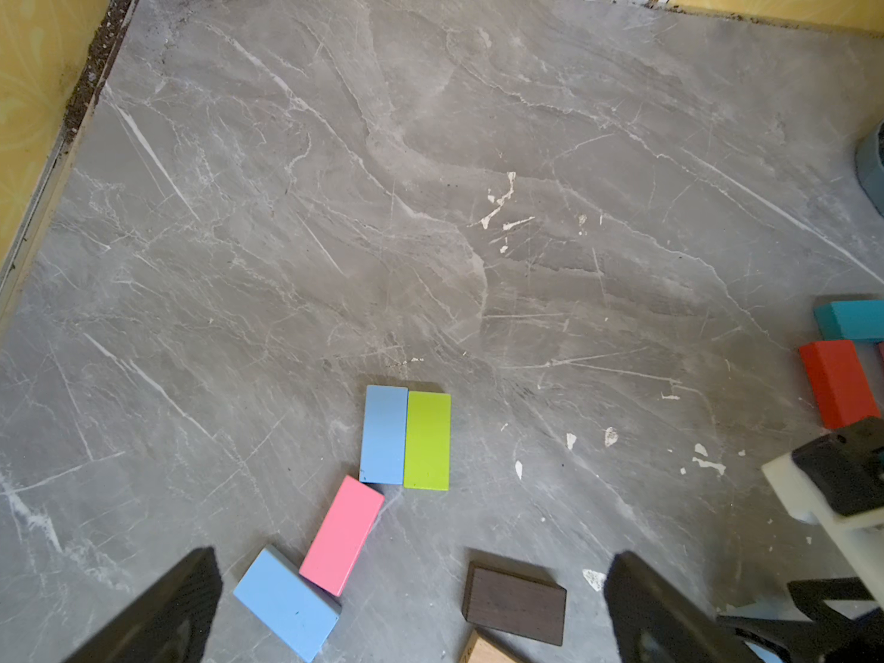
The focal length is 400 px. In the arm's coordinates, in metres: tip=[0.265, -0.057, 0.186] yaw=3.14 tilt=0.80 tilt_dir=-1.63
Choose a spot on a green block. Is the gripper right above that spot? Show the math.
Green block: at (427, 411)
Spot straight below the gripper: (389, 519)
Offset right in the picture ≈ 0.025 m
Offset up in the picture ≈ 0.066 m
Picture right, in the arm's axes = (cos(yaw), sin(yaw)) = (cos(3.14), sin(3.14)) = (-1.000, 0.002)
Picture up, in the arm's axes = (-sin(yaw), cos(yaw)) = (-0.002, -1.000)
Move = offset right × picture right + offset up × picture up = 0.025 × (-1.000, 0.002) + 0.066 × (-0.002, -1.000) = (-0.025, -0.066) m
Goal = tip + move = (0.265, -0.057) + (-0.025, -0.066) = (0.240, -0.123) m
Distance to move = √((-0.025)² + (-0.066)²) = 0.071 m
Lined up (within 0.02 m)? 0.071 ≥ 0.02, so no
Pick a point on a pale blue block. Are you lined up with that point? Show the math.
Pale blue block: at (288, 602)
Spot straight below the gripper: (389, 519)
Offset right in the picture ≈ -0.060 m
Offset up in the picture ≈ -0.041 m
Picture right, in the arm's axes = (cos(yaw), sin(yaw)) = (cos(3.14), sin(3.14)) = (-1.000, 0.002)
Picture up, in the arm's axes = (-sin(yaw), cos(yaw)) = (-0.002, -1.000)
Move = offset right × picture right + offset up × picture up = -0.060 × (-1.000, 0.002) + (-0.041) × (-0.002, -1.000) = (0.060, 0.041) m
Goal = tip + move = (0.265, -0.057) + (0.060, 0.041) = (0.325, -0.016) m
Distance to move = √(0.060² + 0.041²) = 0.073 m
Lined up (within 0.02 m)? 0.073 ≥ 0.02, so no
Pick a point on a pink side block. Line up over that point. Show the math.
Pink side block: at (328, 564)
Spot straight below the gripper: (389, 519)
Offset right in the picture ≈ -0.038 m
Offset up in the picture ≈ -0.023 m
Picture right, in the arm's axes = (cos(yaw), sin(yaw)) = (cos(3.14), sin(3.14)) = (-1.000, 0.002)
Picture up, in the arm's axes = (-sin(yaw), cos(yaw)) = (-0.002, -1.000)
Move = offset right × picture right + offset up × picture up = -0.038 × (-1.000, 0.002) + (-0.023) × (-0.002, -1.000) = (0.038, 0.023) m
Goal = tip + move = (0.265, -0.057) + (0.038, 0.023) = (0.303, -0.034) m
Distance to move = √(0.038² + 0.023²) = 0.044 m
Lined up before the move (within 0.02 m)? 0.044 ≥ 0.02, so no
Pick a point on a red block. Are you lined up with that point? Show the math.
Red block: at (837, 376)
Spot straight below the gripper: (389, 519)
Offset right in the picture ≈ 0.332 m
Offset up in the picture ≈ 0.092 m
Picture right, in the arm's axes = (cos(yaw), sin(yaw)) = (cos(3.14), sin(3.14)) = (-1.000, 0.002)
Picture up, in the arm's axes = (-sin(yaw), cos(yaw)) = (-0.002, -1.000)
Move = offset right × picture right + offset up × picture up = 0.332 × (-1.000, 0.002) + 0.092 × (-0.002, -1.000) = (-0.332, -0.091) m
Goal = tip + move = (0.265, -0.057) + (-0.332, -0.091) = (-0.067, -0.148) m
Distance to move = √((-0.332)² + (-0.091)²) = 0.344 m
Lined up (within 0.02 m)? 0.344 ≥ 0.02, so no
